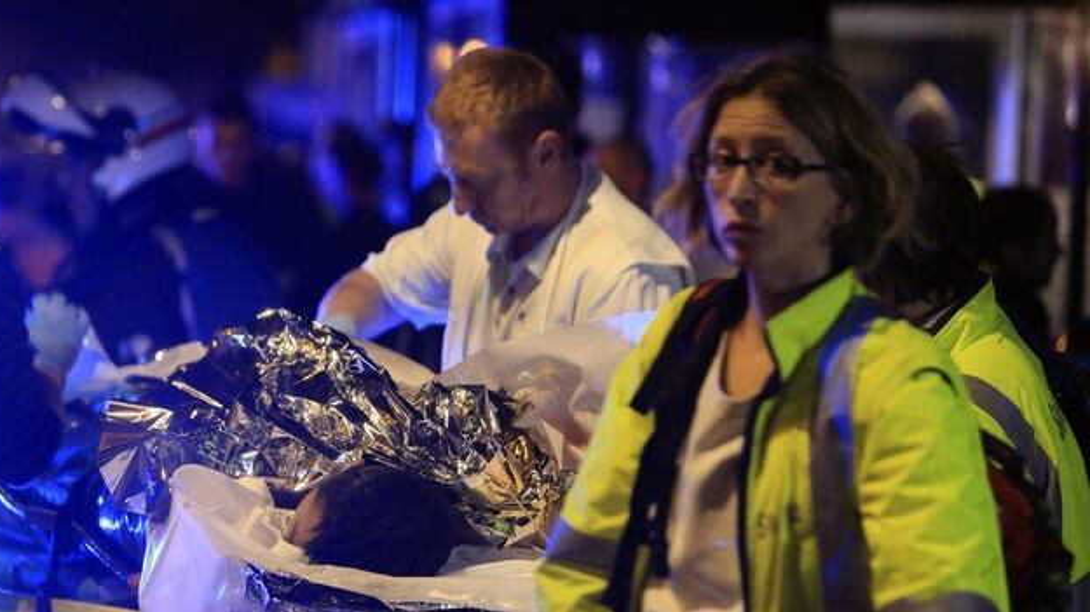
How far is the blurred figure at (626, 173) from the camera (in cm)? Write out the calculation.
Endpoints: (595, 147), (650, 206)
Actual span: about 31.2 cm
Span in the image = sqrt((650 - 595)^2 + (206 - 147)^2) = 81 px
Focal length: about 4480 px
Distance = focal length * actual span / span in the image = 4480 * 31.2 / 81 = 1725.6 cm
